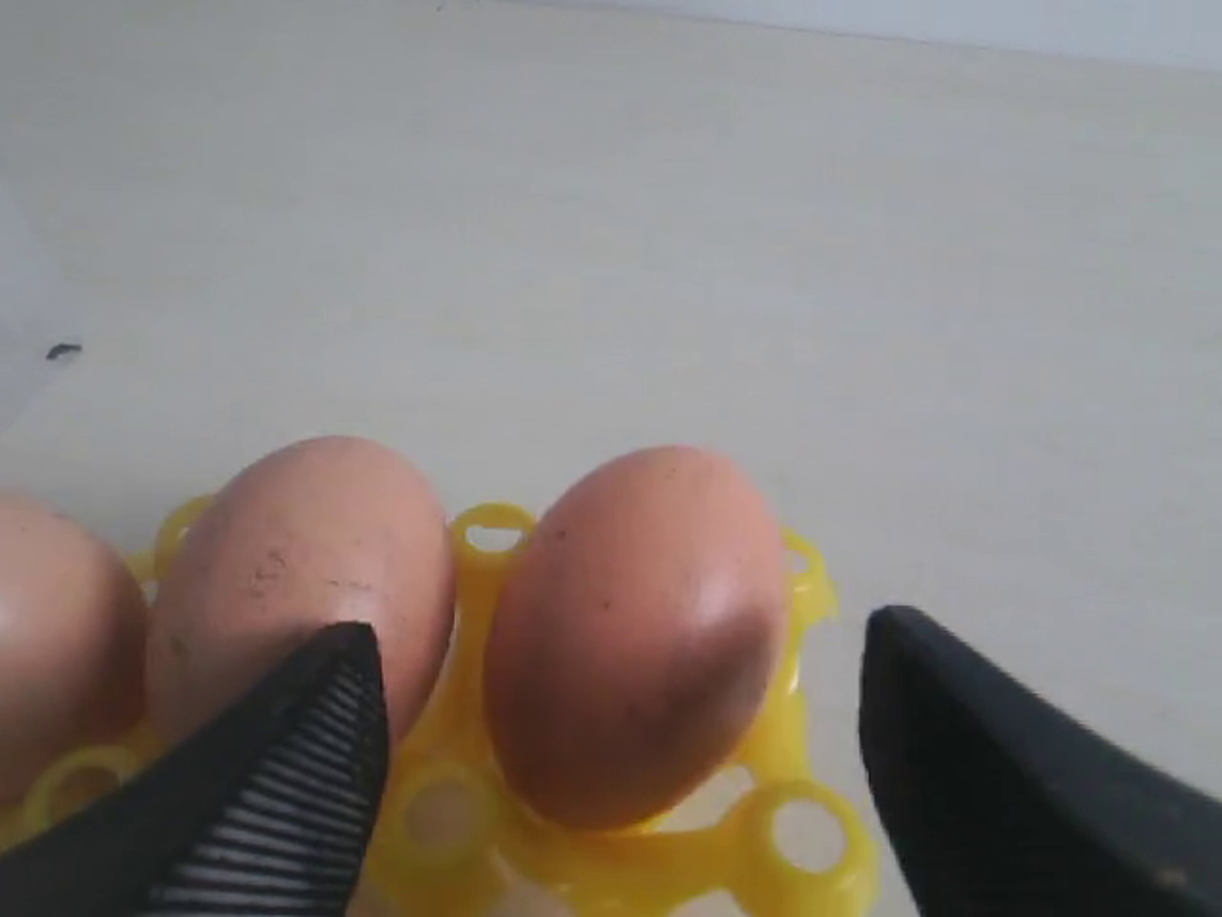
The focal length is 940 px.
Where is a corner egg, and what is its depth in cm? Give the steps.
Pixel: (640, 614)
Opposite edges: (577, 827), (697, 450)
Apparent span = √((697 − 577)² + (827 − 450)²) = 396 px
True span ≈ 5.4 cm
Depth = focal length × true span / apparent span = 940 × 5.4 / 396 = 12.8 cm
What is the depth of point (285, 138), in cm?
32.4
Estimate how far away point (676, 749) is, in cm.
12.2
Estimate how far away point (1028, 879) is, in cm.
6.3
